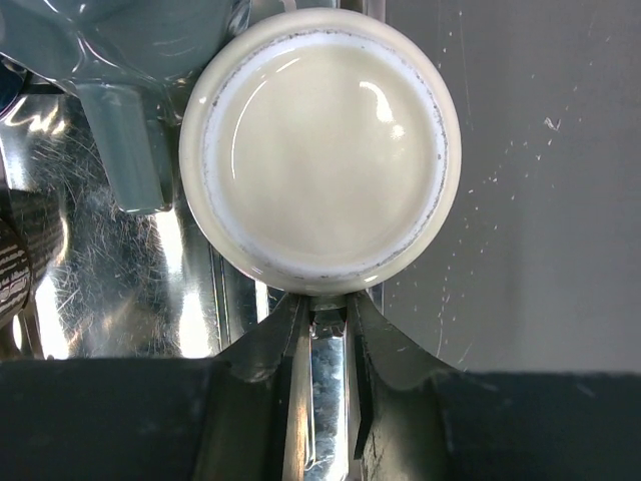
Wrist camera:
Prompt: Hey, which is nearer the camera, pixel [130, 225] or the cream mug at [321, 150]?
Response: The cream mug at [321, 150].

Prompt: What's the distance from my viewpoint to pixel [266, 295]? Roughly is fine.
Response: 208 mm.

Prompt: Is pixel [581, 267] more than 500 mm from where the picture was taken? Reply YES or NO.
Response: NO.

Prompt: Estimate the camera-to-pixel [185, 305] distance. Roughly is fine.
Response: 197 mm.

